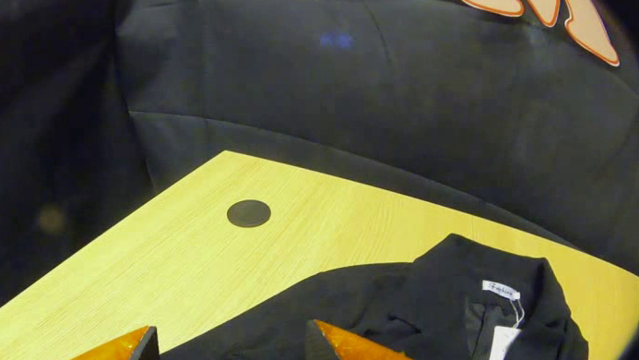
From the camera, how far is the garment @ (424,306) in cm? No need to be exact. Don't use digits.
Twenty-two centimetres.
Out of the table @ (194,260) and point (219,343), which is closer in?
Point (219,343).
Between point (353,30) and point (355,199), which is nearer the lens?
Point (355,199).
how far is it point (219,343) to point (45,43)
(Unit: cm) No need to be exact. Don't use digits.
Seventy-three centimetres.
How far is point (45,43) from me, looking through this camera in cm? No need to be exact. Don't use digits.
Forty centimetres.
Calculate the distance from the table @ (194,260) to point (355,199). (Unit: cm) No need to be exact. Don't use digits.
Twenty centimetres.
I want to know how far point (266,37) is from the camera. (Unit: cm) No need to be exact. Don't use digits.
Fifty-two centimetres.
